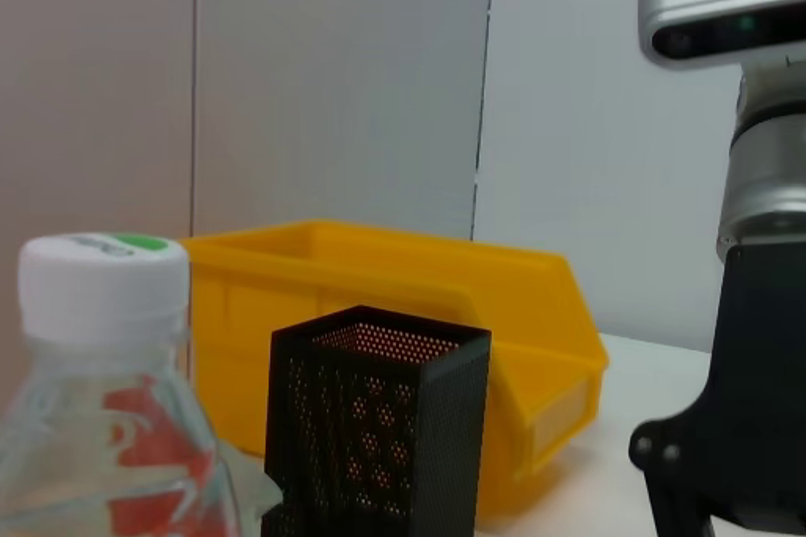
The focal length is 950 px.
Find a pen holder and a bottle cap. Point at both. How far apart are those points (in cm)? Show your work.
Pen holder: at (377, 394), depth ≈ 37.7 cm
Bottle cap: at (95, 289), depth ≈ 18.1 cm
Gap in the image plane ≈ 5.9 cm
Depth gap = 37.7 − 18.1 = 19.6 cm
Total distance = √(gap in the image plane² + depth gap²) = √(5.9² + 19.6²) = 20.5 cm
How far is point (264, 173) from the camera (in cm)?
66.2
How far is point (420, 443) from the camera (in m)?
0.376
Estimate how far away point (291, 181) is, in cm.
68.9
